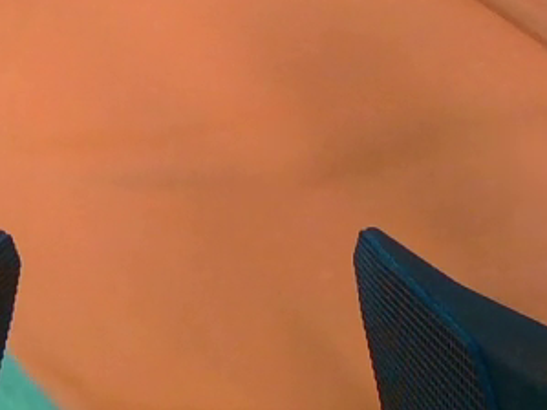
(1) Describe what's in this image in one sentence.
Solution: A close-up of a smooth, slightly creased orange surface that looks like cloth, with dark ridged gripper fingers at the lower edges and a bit of green in the bottom left corner.
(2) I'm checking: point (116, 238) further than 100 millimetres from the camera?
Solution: Yep.
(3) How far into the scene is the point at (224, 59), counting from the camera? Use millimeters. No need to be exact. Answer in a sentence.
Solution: Its depth is about 292 millimetres.
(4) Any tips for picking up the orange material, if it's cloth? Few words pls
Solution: Pinch a fold or edge gently, then lift slowly.
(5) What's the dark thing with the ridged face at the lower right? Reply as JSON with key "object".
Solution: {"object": "gripper finger"}
